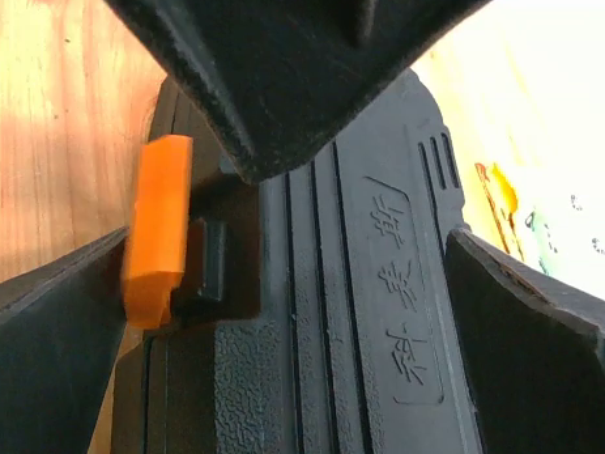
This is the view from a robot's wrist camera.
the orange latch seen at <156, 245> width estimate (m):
0.013
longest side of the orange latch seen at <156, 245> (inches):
2.0
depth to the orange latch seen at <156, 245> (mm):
116
